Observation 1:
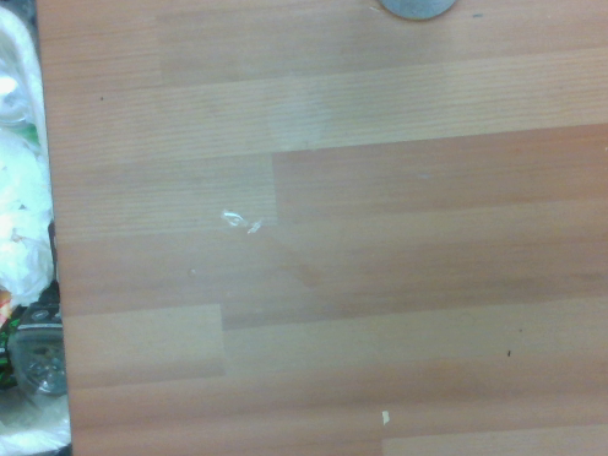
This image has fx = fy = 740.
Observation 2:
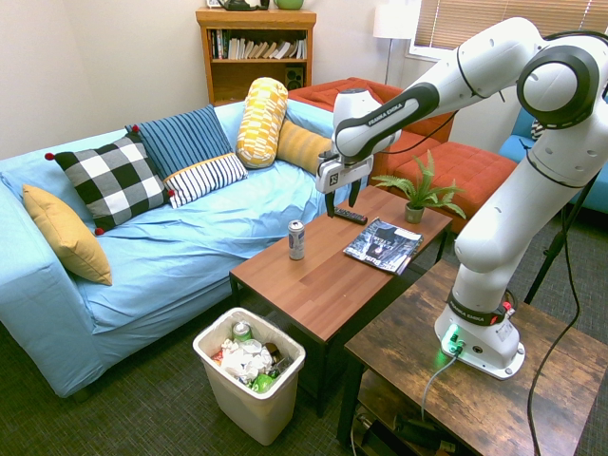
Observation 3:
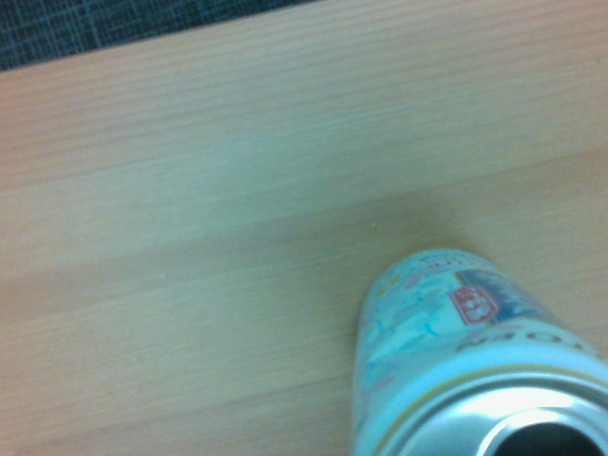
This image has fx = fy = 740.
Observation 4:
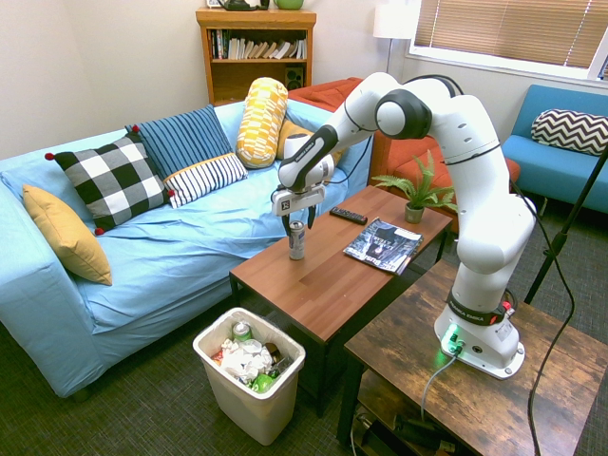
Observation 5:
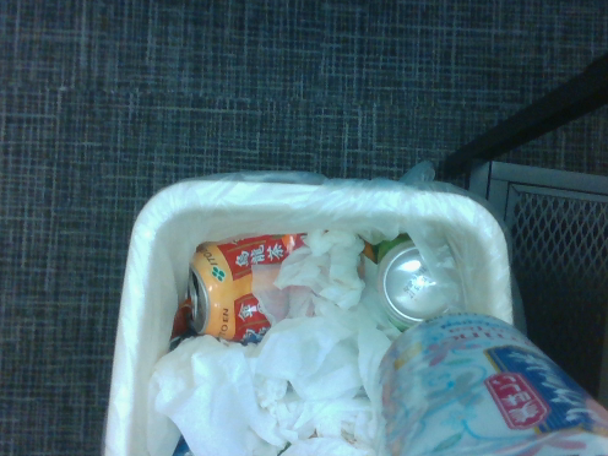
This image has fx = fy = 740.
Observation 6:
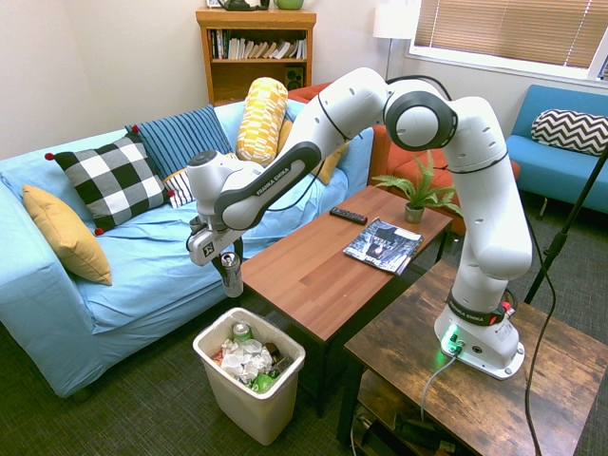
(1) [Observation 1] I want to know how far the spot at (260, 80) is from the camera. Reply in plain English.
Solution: I'd say 437 mm.
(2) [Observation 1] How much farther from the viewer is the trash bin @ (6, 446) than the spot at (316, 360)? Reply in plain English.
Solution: Looks like 306 mm.
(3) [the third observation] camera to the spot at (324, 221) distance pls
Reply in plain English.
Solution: I'd estimate 239 mm.
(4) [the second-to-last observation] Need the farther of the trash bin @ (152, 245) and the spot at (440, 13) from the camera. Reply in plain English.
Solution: The spot at (440, 13) is deeper.
